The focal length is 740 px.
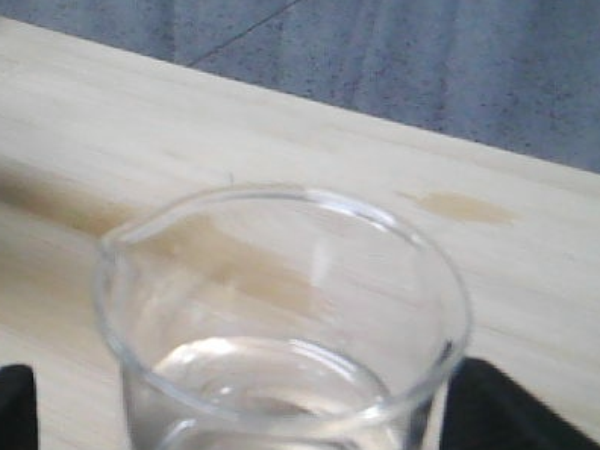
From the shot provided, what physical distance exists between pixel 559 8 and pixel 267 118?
0.281m

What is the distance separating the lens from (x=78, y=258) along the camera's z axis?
0.193m

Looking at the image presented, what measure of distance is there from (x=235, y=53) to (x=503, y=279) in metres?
0.215

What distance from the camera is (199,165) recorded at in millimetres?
239

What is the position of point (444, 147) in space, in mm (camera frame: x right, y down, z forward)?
(51, -27, 264)

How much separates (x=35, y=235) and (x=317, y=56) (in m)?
0.212

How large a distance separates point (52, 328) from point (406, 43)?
28.6 cm

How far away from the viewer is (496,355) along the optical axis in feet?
0.581

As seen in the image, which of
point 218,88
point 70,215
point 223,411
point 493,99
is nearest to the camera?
point 223,411

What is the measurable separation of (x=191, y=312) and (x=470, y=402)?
0.282ft

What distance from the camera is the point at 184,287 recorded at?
186mm

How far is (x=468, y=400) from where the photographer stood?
0.361ft

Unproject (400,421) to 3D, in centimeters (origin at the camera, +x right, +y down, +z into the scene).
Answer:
(2.0, 4.0, 15.3)

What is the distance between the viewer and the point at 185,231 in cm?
20.6

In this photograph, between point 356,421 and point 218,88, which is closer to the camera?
point 356,421

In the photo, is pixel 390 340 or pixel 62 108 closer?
pixel 390 340

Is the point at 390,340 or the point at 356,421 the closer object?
the point at 356,421

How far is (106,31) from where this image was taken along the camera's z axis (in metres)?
0.383

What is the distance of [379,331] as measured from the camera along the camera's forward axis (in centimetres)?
17.9

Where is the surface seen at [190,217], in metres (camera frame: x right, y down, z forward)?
(-0.032, -0.002, 0.211)

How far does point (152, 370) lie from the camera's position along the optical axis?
0.157 meters

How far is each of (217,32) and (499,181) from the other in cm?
20.2

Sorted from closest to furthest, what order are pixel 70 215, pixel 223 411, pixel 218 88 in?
pixel 223 411
pixel 70 215
pixel 218 88
